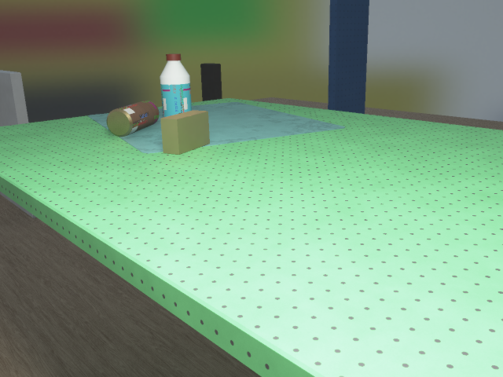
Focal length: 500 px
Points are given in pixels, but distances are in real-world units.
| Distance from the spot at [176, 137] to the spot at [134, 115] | 20.3 cm |
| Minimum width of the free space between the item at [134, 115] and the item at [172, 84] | 0.7 cm |
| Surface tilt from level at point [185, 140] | 90° |
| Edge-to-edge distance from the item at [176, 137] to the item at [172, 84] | 17.2 cm |
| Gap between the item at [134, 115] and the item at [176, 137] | 13.6 cm |
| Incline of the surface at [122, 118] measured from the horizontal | 89° |
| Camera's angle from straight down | 73° |
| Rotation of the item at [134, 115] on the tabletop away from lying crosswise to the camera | 77° |
